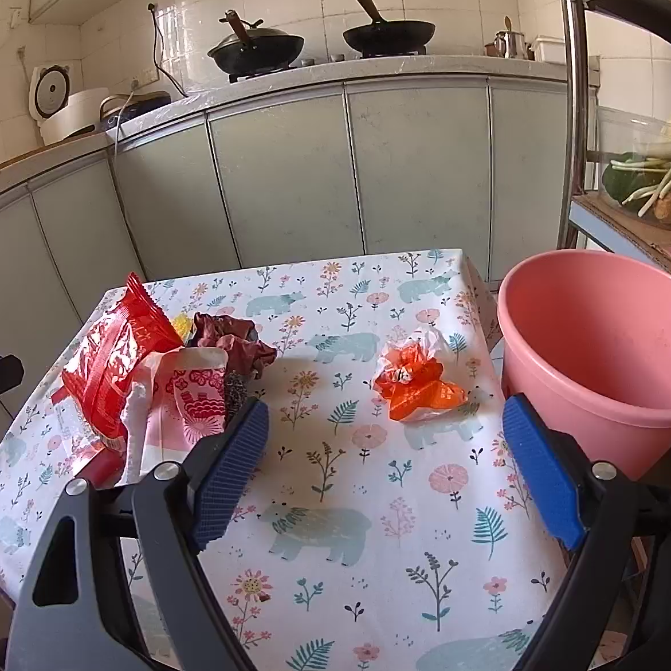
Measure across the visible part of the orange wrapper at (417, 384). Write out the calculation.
Physical size ≈ 5.2 cm
Opposite edges: (401, 345), (430, 416)
Size in pixels = sqrt((430 - 401)^2 + (416 - 345)^2) = 77 px
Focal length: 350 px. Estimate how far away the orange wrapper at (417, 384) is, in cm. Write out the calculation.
Depth = focal length * physical size / size in pixels = 350 * 5.2 / 77 = 23.6 cm
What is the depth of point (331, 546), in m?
0.158
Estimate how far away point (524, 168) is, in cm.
94.8
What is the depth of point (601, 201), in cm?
46.1
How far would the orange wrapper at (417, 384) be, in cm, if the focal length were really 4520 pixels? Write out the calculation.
Depth = focal length * physical size / size in pixels = 4520 * 5.2 / 77 = 305.2 cm
